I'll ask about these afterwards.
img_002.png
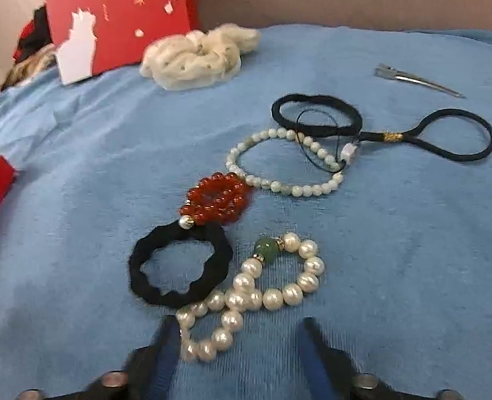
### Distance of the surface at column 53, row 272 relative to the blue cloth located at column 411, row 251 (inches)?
Roughly 8.4 inches

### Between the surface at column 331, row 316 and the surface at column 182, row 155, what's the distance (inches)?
Roughly 5.6 inches

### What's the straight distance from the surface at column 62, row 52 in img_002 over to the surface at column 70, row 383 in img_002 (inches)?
Roughly 18.3 inches

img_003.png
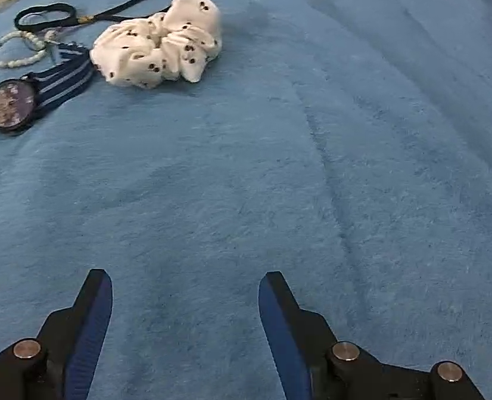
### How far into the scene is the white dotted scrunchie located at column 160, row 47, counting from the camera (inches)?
Roughly 8.3 inches

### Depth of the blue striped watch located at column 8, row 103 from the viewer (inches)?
Roughly 8.2 inches

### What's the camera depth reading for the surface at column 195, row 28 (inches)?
Roughly 8.4 inches

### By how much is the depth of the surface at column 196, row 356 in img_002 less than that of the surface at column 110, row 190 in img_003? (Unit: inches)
2.6 inches

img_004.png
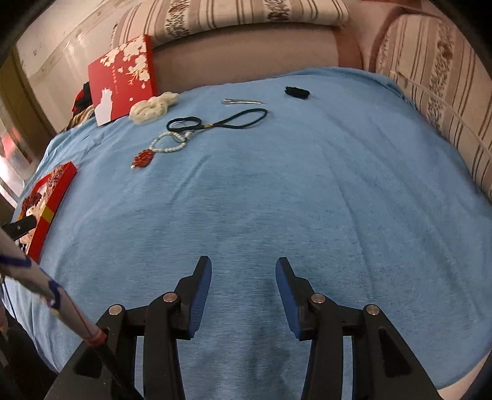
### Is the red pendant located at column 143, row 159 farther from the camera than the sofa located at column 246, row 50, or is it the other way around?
The sofa

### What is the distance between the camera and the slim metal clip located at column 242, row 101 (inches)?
Roughly 12.5 inches

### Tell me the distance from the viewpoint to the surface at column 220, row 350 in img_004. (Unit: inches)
Roughly 4.5 inches

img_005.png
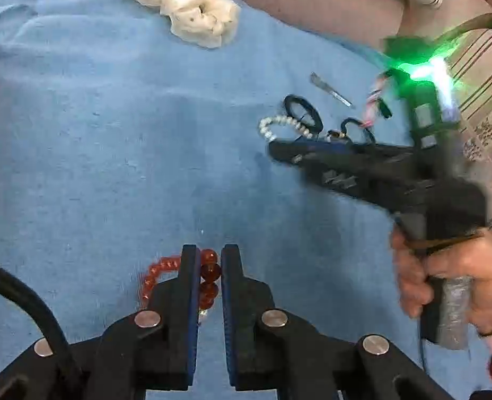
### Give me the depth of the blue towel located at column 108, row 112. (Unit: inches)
Roughly 8.1 inches

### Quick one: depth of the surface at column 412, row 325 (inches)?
Roughly 11.2 inches

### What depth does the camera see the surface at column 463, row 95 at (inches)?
Roughly 24.7 inches

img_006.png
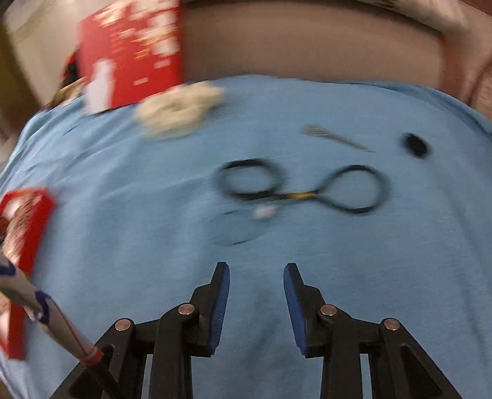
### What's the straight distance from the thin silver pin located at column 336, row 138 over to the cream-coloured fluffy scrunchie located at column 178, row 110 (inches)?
Roughly 8.2 inches

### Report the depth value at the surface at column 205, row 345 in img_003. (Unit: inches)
Roughly 5.5 inches

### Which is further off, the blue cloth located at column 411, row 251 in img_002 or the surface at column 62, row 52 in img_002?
The surface at column 62, row 52 in img_002

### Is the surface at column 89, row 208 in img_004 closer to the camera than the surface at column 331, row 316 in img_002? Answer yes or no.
No

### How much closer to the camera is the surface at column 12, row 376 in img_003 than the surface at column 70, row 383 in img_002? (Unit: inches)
2.1 inches

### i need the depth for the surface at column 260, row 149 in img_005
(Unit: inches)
Roughly 10.9 inches

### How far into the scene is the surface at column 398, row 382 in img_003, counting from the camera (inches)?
Roughly 3.0 inches

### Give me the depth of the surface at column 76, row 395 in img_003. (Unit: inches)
Roughly 2.7 inches

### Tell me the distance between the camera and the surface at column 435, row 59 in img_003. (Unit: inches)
Roughly 9.2 inches

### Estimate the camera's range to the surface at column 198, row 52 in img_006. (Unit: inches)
Roughly 14.1 inches

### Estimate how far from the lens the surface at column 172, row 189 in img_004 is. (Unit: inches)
Roughly 8.6 inches

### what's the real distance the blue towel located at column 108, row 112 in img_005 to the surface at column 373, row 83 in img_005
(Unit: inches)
Roughly 20.2 inches

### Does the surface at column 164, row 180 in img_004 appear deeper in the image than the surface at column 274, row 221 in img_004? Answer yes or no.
Yes

